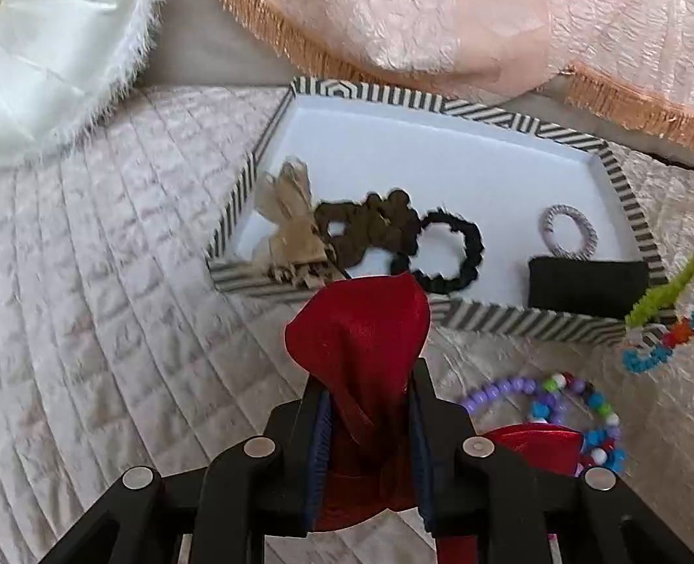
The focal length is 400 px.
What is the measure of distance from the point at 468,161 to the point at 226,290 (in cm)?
24.0

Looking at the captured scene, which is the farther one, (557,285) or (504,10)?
(504,10)

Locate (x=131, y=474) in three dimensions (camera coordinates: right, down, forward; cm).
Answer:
(-4.6, 4.1, 6.9)

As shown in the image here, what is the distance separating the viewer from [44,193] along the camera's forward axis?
0.306m

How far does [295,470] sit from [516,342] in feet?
0.696

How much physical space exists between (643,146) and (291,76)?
480 millimetres

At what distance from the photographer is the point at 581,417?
21.7 cm

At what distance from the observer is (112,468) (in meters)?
0.183

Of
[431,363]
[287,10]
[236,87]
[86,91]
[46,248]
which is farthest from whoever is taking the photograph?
[236,87]

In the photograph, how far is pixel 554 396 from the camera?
0.710 ft

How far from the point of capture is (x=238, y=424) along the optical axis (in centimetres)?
20.8

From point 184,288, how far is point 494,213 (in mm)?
244

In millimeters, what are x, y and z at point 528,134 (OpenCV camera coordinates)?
(183, -149, 356)

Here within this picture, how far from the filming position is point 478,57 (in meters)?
0.333

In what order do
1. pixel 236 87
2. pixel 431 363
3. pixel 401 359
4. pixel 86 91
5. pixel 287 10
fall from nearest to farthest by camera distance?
pixel 401 359 → pixel 431 363 → pixel 86 91 → pixel 287 10 → pixel 236 87

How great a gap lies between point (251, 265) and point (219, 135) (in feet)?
0.665

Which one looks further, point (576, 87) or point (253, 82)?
point (253, 82)

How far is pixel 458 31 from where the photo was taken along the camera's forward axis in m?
0.325

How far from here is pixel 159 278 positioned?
0.859 ft

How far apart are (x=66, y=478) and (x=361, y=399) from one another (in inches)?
7.99

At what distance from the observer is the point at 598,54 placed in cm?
31.9

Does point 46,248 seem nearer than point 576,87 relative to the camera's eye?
Yes

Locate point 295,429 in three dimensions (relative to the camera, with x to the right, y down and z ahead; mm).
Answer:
(-12, 34, 88)
